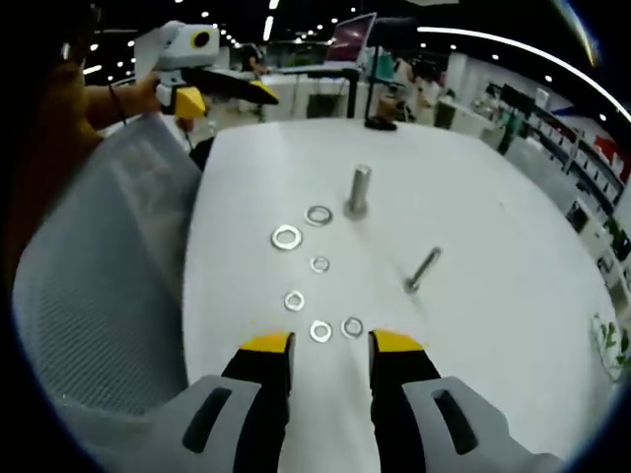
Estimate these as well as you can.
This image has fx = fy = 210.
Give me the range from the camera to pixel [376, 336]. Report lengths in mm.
95 millimetres
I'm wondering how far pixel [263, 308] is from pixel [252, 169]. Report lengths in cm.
25.1 centimetres
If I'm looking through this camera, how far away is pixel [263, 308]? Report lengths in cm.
17.3 centimetres
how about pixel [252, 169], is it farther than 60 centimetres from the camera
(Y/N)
N
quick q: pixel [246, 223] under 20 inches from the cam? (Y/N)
Y
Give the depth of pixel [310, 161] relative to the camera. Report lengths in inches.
14.1 inches
